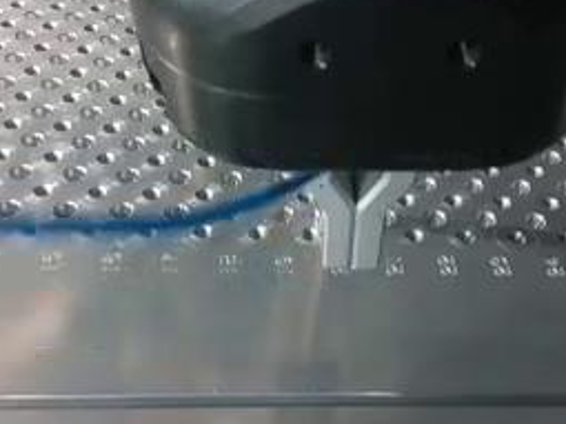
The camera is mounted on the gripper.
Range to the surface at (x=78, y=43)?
It's roughly 33.2 centimetres from the lens.
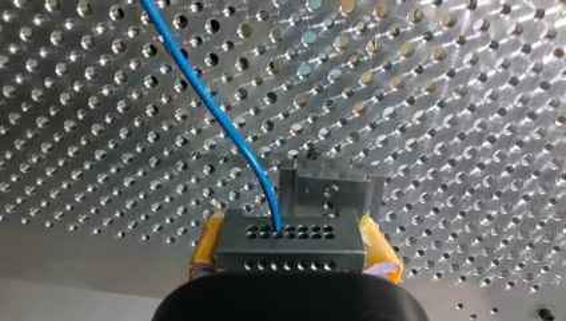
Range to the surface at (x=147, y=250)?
It's roughly 33.7 centimetres from the lens.
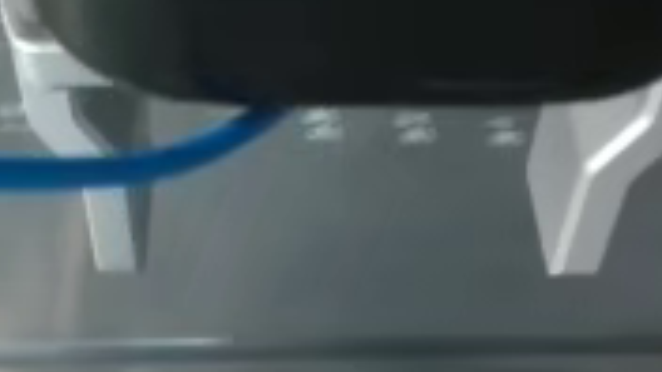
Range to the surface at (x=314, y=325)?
It's roughly 19.2 centimetres from the lens.
